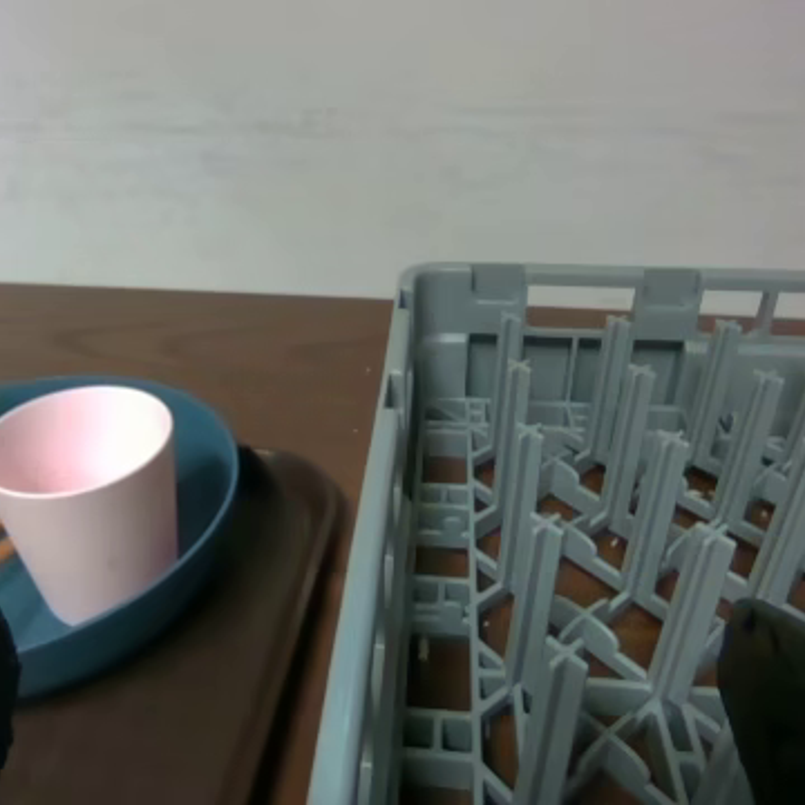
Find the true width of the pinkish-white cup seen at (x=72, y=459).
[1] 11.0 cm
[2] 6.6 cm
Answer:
2
